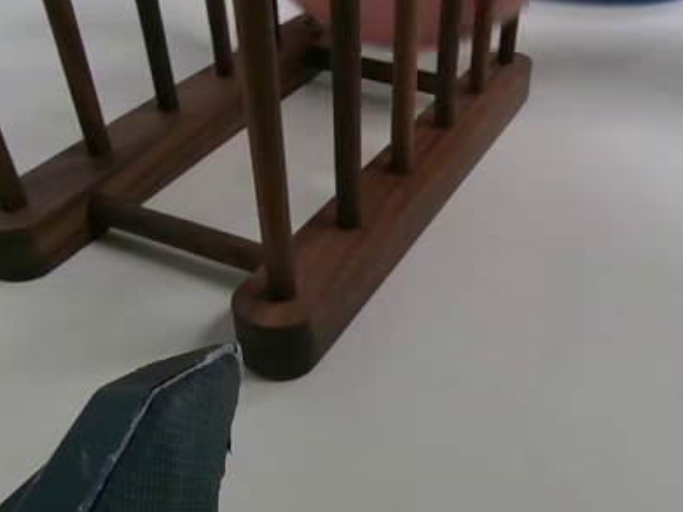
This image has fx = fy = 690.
**Let me know the depth of point (453, 130).
A. 13.1 cm B. 6.4 cm C. 26.7 cm D. 3.2 cm**
C

**Please compare point (271, 402) and point (533, 479) and say which is nearer to the camera.
A. point (533, 479) B. point (271, 402)**
A

**Can you tell if point (276, 226) is more than 8 cm away from the camera?
A. Yes B. No**
A

**For the log: distance between point (397, 299) and point (271, 402)?
A. 11.2 cm B. 5.5 cm**
B

